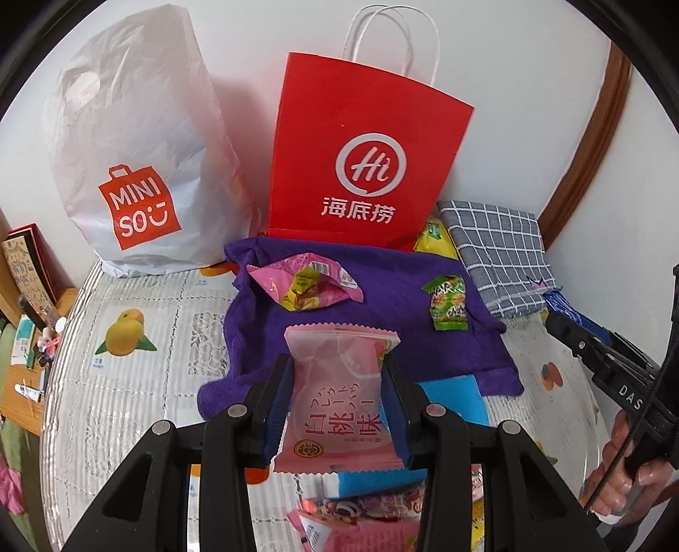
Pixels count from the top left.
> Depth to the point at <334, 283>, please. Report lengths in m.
about 0.274 metres
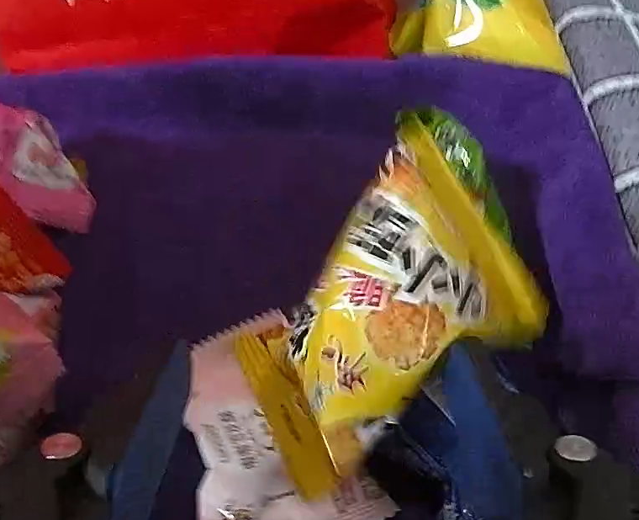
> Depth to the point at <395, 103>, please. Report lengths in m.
about 0.219 metres
